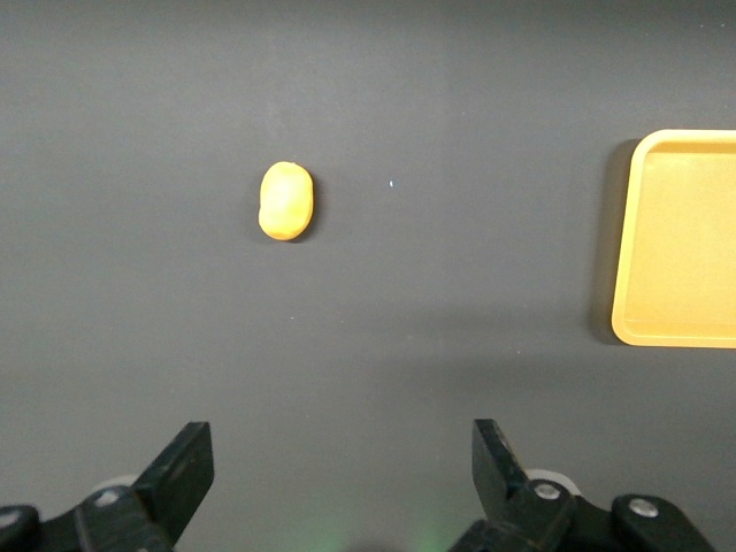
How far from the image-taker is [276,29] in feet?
1.742

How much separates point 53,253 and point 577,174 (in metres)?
0.693

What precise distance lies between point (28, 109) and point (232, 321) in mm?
369

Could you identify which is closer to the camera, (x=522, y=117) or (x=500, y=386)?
(x=522, y=117)

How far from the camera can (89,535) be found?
0.092 meters

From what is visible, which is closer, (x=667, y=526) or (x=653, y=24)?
(x=667, y=526)

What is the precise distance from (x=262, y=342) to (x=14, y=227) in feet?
1.194

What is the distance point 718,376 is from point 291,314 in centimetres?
58.0

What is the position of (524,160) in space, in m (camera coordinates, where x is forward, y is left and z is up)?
(0.549, -0.190, 0.149)

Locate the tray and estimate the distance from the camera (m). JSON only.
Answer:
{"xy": [679, 332], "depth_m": 0.572}

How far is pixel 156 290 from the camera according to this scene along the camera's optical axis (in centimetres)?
60.1

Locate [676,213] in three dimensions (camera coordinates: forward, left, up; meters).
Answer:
(0.550, -0.380, 0.084)

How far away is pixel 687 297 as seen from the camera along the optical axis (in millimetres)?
572

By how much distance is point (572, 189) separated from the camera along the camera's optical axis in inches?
21.81

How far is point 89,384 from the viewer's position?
0.631m

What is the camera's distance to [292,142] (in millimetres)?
556

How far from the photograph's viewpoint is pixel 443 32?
1.723 feet

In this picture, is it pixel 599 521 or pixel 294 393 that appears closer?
pixel 599 521
